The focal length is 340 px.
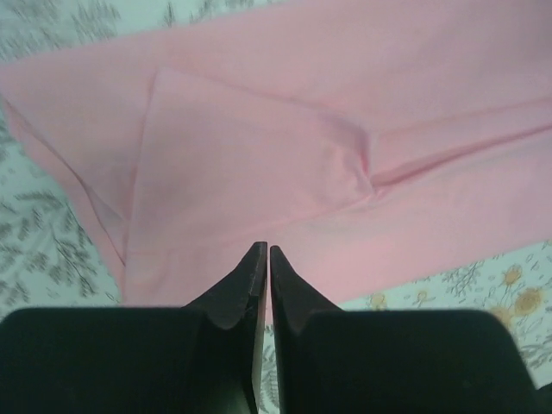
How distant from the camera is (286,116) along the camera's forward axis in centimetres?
24.3

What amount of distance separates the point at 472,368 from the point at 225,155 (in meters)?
0.226

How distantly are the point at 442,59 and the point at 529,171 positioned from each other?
12.6 centimetres

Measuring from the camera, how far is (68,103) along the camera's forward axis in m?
0.221

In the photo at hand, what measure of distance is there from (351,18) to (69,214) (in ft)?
0.792

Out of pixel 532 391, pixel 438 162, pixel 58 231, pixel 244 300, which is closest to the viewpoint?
pixel 532 391

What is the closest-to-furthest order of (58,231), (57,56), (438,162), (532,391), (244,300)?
(532,391)
(244,300)
(57,56)
(58,231)
(438,162)

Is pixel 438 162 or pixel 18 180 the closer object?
pixel 18 180

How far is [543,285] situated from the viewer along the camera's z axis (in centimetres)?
32.1

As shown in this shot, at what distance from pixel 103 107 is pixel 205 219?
10.4 cm

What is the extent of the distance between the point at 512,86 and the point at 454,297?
0.184m

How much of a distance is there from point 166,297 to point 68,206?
0.327 ft

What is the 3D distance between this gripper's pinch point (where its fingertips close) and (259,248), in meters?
0.015

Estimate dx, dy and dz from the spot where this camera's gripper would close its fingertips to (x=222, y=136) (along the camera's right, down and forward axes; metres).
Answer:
(-0.031, -0.070, 0.091)

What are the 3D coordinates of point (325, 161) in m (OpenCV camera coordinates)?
(0.043, -0.037, 0.256)

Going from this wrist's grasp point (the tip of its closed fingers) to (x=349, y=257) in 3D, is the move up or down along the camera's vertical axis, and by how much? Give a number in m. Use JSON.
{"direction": "down", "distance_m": 0.021}

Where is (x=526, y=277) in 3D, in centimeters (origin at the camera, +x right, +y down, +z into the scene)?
(24.3, 6.3, 31.6)

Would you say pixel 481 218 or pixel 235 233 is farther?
pixel 481 218

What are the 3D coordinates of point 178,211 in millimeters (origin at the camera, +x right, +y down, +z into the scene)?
(-68, 1, 251)

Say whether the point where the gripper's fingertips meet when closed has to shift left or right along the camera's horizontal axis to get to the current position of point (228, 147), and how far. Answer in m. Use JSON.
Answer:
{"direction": "left", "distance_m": 0.028}

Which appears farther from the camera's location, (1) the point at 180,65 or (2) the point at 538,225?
(2) the point at 538,225

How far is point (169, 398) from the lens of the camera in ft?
0.113

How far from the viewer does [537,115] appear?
0.888 ft

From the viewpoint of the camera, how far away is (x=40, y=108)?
0.220 meters

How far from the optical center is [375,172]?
265 millimetres

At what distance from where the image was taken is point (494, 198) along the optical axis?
0.940 ft

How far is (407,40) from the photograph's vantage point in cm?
24.0
